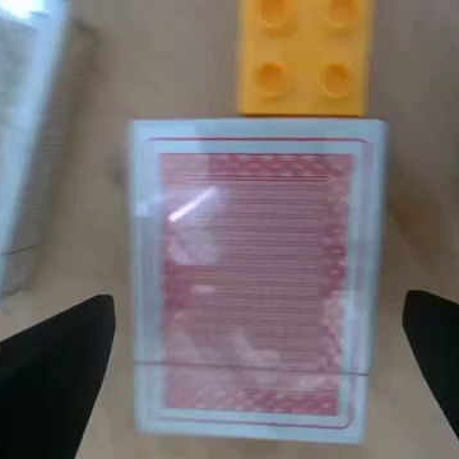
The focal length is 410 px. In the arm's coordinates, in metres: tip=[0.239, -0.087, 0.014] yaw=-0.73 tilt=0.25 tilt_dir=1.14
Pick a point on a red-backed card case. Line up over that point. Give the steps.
Red-backed card case: at (251, 276)
Spot straight below the gripper: (256, 300)
Error right in the image ≈ -0.001 m
Error up in the image ≈ 0.007 m
Image right, in the arm's axes = (cos(yaw), sin(yaw)) = (cos(-0.73), sin(-0.73)) = (0.745, -0.667)
Image up, in the arm's axes = (-sin(yaw), cos(yaw)) = (0.667, 0.745)
Move = error right × image right + error up × image up = -0.001 × (0.745, -0.667) + 0.007 × (0.667, 0.745) = (0.004, 0.006) m
Target = tip + move = (0.239, -0.087) + (0.004, 0.006) = (0.243, -0.081) m
Length of the move = √(0.004² + 0.006²) = 0.007 m
Lined up before moving (within 0.02 m)? 0.007 < 0.02, so yes
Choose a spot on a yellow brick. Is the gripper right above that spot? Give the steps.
Yellow brick: at (302, 58)
Spot straight below the gripper: (256, 300)
Error right in the image ≈ 0.011 m
Error up in the image ≈ 0.064 m
Image right, in the arm's axes = (cos(yaw), sin(yaw)) = (cos(-0.73), sin(-0.73)) = (0.745, -0.667)
Image up, in the arm's axes = (-sin(yaw), cos(yaw)) = (0.667, 0.745)
Move = error right × image right + error up × image up = 0.011 × (0.745, -0.667) + 0.064 × (0.667, 0.745) = (0.051, 0.040) m
Target = tip + move = (0.239, -0.087) + (0.051, 0.040) = (0.290, -0.047) m
Length of the move = √(0.051² + 0.040²) = 0.065 m
Lined up (within 0.02 m)? 0.065 ≥ 0.02, so no
